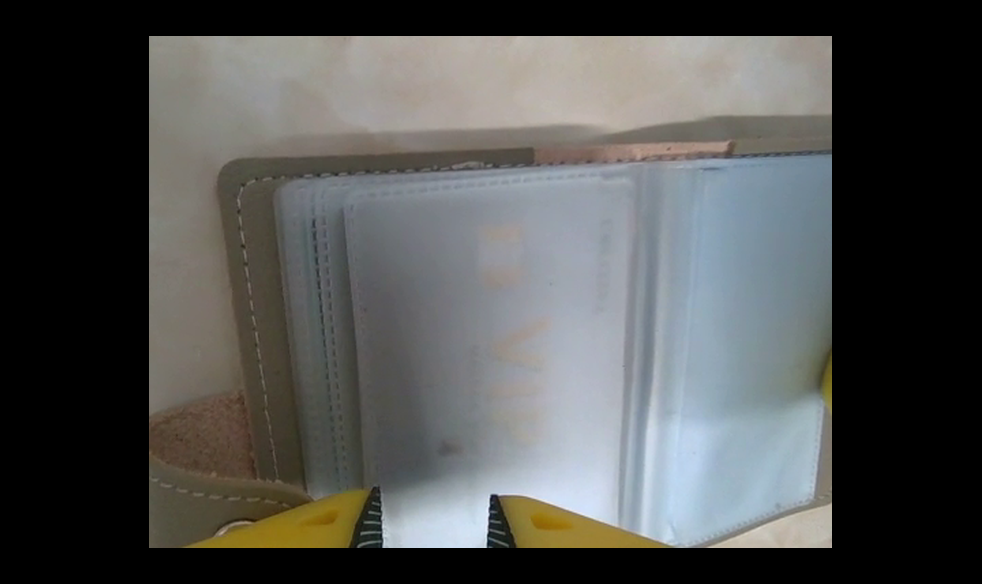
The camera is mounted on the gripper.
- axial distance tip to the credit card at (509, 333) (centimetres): 2
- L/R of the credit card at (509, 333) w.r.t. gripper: right
